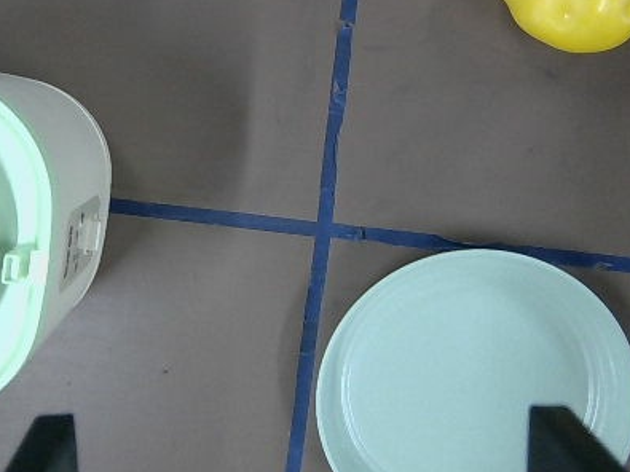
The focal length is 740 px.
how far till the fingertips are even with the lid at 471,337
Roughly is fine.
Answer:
Around 315 mm to go.
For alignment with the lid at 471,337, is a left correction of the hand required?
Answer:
no
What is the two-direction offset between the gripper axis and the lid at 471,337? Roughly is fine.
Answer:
Go 136 mm to the right and 89 mm down.
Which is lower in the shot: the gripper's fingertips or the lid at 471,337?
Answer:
The gripper's fingertips are lower in the shot.
